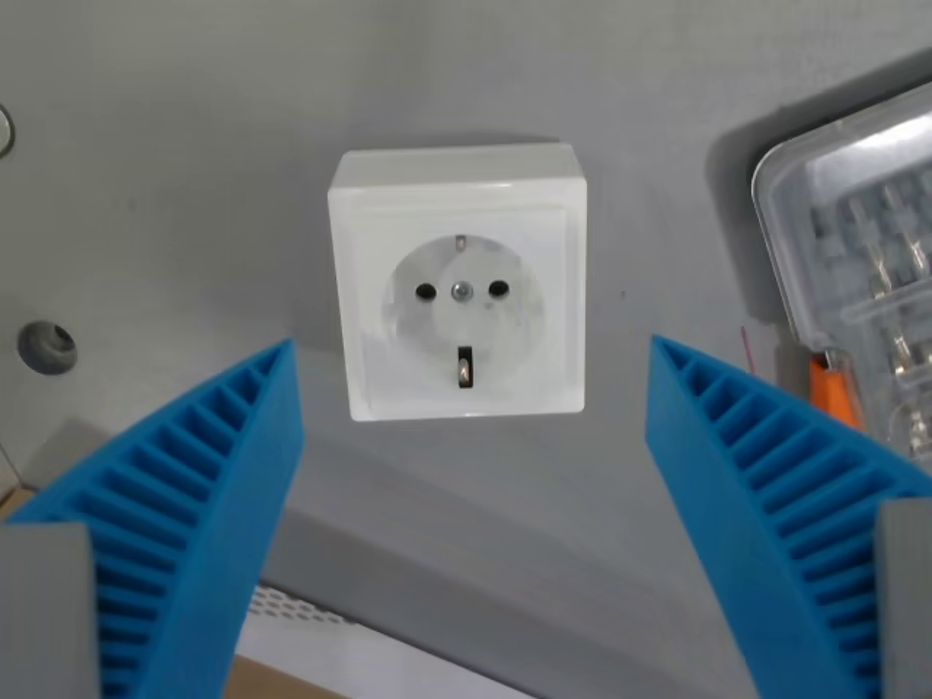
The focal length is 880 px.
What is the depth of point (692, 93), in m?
0.239
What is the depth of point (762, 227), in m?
0.244
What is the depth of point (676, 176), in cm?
24.8
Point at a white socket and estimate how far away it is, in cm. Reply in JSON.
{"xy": [460, 241], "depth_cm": 22.2}
